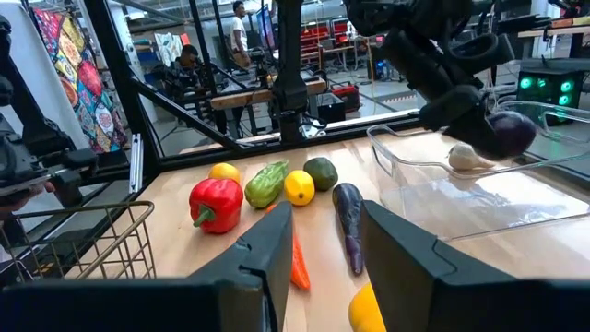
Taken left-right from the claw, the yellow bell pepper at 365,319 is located 4.0 cm to the right.
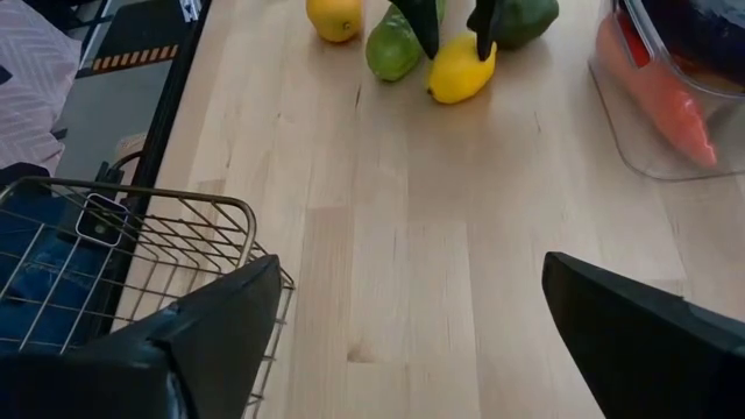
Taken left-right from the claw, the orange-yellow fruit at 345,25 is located 3.9 cm to the left.
